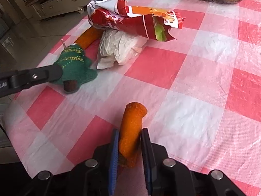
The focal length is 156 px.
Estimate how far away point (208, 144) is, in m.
0.11
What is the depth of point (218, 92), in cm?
12.8
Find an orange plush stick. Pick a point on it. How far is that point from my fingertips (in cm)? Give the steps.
Where the fingertips would meet: at (131, 138), depth ≈ 12.9 cm
Orange plush stick: at (131, 126), depth ≈ 11.0 cm
Forward = object depth - fingertip depth = 11.0 - 12.9 = -1.9 cm
Right of the fingertips ≈ 0.0 cm
Down from the fingertips ≈ -1.5 cm
Total distance = √(forward² + right² + down²) = √((-1.9)² + 0.0² + (-1.5)²) = 2.4 cm
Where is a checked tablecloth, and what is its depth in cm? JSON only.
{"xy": [244, 88], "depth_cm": 12.1}
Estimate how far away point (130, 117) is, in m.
0.12
